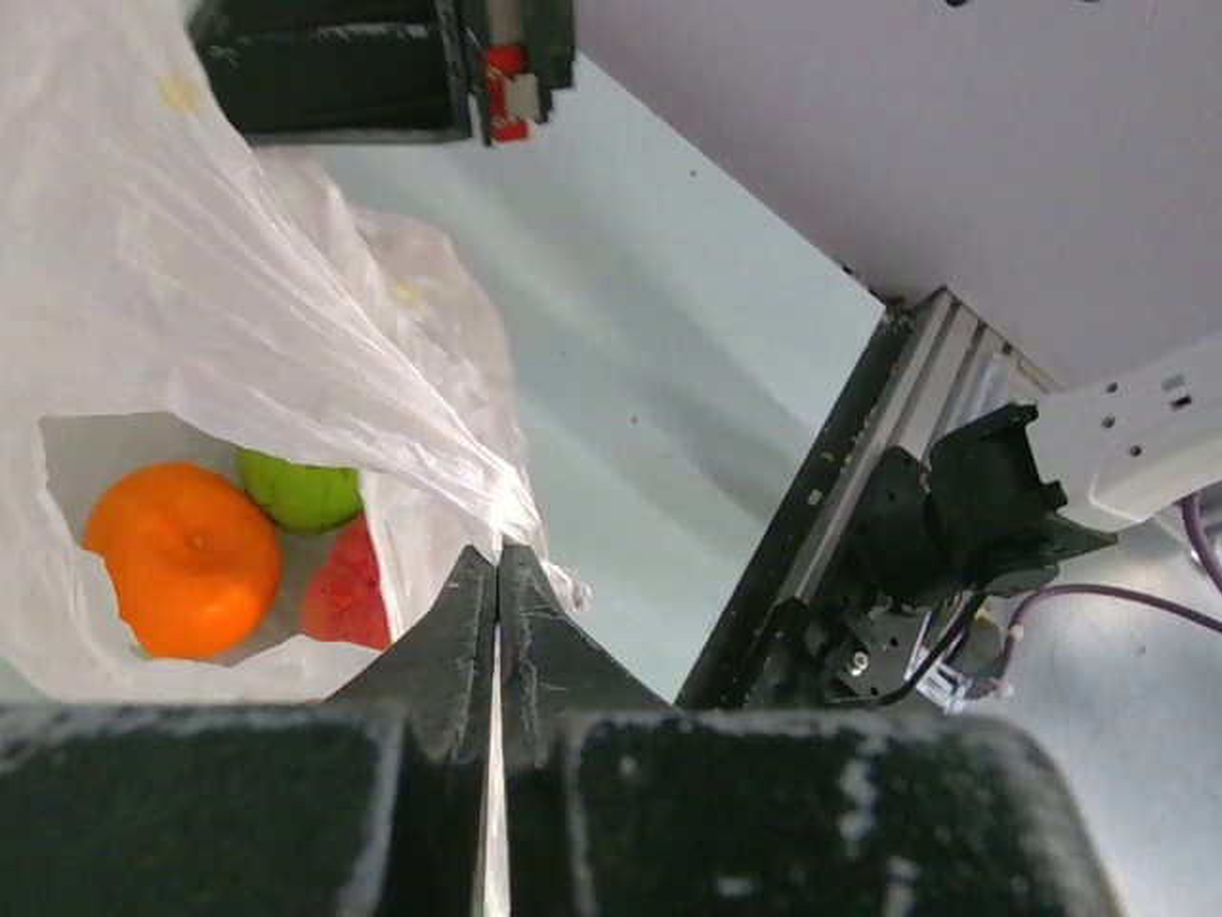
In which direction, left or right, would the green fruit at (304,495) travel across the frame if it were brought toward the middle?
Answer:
Right
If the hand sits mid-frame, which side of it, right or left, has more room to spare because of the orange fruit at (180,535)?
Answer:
Right
